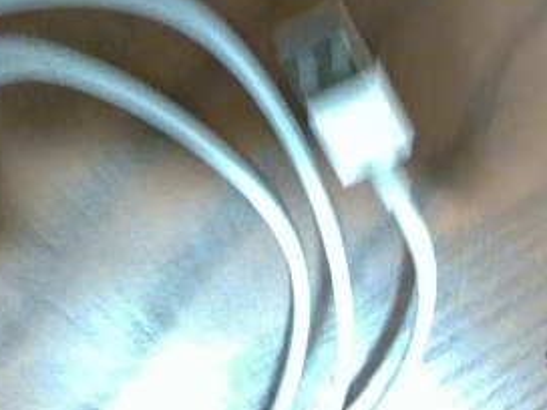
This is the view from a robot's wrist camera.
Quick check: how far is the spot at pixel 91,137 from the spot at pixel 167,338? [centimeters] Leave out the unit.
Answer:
4.1
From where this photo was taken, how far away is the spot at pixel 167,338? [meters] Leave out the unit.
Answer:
0.125
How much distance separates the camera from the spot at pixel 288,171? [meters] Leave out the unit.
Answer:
0.117
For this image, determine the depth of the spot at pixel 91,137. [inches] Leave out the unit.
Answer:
4.4
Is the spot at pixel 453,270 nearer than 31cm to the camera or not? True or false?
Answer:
True.
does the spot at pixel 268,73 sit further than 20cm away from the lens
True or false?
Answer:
False.
